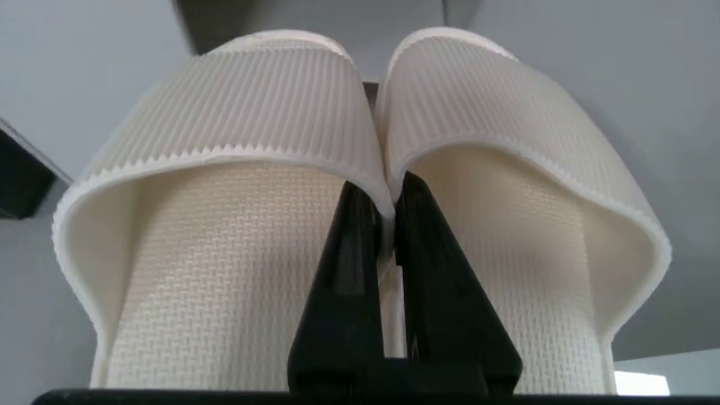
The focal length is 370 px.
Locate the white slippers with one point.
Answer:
(225,225)

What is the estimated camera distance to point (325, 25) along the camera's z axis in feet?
1.486
